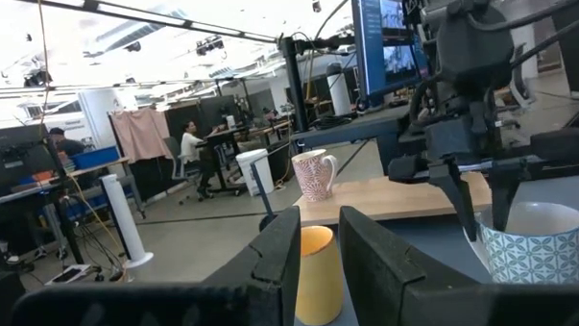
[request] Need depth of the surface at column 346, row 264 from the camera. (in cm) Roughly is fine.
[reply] From the viewpoint of this photo, the surface at column 346, row 264 is 9 centimeters away.
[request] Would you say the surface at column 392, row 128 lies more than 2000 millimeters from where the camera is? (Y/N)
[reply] N
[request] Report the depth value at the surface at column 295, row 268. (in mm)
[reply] Measured from the camera, the surface at column 295, row 268 is 80 millimeters away.
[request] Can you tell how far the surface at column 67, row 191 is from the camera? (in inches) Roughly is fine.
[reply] The surface at column 67, row 191 is at a depth of 83 inches.
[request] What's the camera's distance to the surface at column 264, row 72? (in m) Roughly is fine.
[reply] The surface at column 264, row 72 has a depth from the camera of 5.15 meters.
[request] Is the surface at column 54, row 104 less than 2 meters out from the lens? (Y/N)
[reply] N
